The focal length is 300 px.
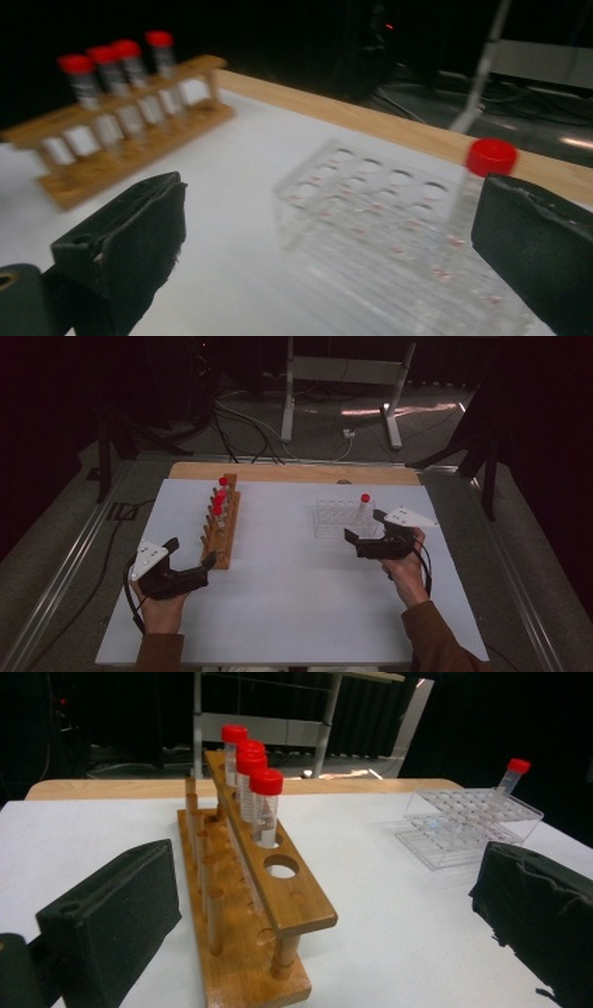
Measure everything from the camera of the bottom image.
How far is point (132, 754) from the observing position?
162.0 cm

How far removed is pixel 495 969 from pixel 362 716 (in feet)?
7.860

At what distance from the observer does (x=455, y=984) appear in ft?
0.796

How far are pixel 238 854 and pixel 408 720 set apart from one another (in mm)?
2763

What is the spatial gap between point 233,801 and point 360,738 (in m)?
2.459

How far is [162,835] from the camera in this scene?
331 mm

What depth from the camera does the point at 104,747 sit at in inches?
74.64

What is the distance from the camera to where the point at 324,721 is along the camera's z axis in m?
1.800

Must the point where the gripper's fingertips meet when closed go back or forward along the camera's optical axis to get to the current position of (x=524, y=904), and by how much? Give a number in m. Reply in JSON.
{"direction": "back", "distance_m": 0.042}

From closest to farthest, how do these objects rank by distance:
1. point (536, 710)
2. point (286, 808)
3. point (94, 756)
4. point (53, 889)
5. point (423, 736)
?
1. point (53, 889)
2. point (286, 808)
3. point (536, 710)
4. point (423, 736)
5. point (94, 756)

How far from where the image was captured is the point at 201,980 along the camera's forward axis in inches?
8.25

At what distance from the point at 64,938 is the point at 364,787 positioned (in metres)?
0.583

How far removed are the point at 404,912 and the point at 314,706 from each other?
6.924ft

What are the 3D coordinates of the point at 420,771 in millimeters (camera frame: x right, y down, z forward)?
(647, -360, 1586)

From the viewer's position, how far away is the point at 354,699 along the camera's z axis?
227.0 cm

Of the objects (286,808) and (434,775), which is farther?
(434,775)

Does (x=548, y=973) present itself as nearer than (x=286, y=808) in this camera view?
Yes

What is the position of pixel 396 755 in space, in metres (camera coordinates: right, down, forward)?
(0.933, -0.798, 2.832)

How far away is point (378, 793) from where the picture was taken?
58.5 cm

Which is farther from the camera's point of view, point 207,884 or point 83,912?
point 207,884

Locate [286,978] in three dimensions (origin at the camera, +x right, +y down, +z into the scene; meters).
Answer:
(-0.007, 0.092, 0.204)

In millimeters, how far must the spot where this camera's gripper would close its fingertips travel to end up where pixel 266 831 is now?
96

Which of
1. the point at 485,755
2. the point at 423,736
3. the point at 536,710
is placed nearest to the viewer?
the point at 536,710

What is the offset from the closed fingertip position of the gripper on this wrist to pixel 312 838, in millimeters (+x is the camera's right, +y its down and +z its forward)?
(10, -11, 266)

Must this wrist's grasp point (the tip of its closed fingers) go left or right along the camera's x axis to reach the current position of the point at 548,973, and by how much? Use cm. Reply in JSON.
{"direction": "right", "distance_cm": 4.7}

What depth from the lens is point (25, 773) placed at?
1.148m

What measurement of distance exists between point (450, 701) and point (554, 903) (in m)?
1.578
